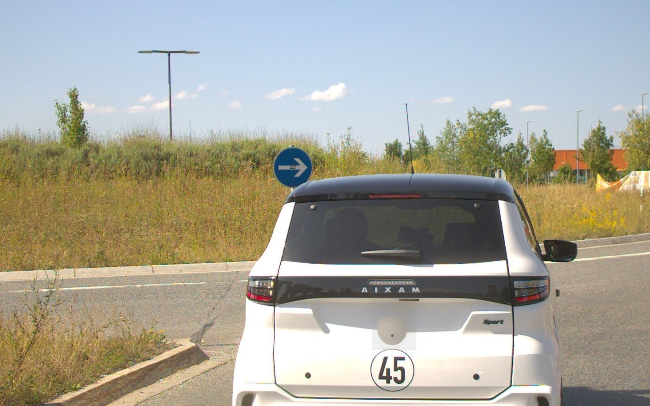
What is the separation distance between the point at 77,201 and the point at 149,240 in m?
2.43

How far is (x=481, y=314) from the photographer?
19.3 ft

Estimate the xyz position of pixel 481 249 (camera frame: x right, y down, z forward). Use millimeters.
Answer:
(687, 203, 5915)

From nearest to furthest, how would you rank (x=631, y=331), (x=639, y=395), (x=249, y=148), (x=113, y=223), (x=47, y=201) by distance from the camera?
(x=639, y=395) → (x=631, y=331) → (x=113, y=223) → (x=47, y=201) → (x=249, y=148)

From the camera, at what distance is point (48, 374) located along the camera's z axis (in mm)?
8432

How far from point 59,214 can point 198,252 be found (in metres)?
3.32

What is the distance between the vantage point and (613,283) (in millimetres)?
15522

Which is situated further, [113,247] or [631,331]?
[113,247]

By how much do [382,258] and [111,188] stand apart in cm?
1738

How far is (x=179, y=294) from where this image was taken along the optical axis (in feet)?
49.3

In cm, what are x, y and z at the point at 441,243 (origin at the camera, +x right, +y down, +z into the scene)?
(52, 18, 597)

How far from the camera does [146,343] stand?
10104 mm

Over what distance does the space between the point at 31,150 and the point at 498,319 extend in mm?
20659

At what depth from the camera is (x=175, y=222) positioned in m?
21.5

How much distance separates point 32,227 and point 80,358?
11.9 metres

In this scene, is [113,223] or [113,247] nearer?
[113,247]

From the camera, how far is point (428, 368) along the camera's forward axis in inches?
229

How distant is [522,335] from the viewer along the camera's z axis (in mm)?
5855

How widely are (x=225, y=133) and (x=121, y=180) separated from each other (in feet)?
13.9

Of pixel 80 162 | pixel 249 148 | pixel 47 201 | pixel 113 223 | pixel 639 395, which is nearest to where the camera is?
pixel 639 395

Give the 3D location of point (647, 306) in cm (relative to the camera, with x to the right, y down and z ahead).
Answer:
(316, 101, 1318)

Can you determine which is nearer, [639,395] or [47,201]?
[639,395]

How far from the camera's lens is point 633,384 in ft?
29.7
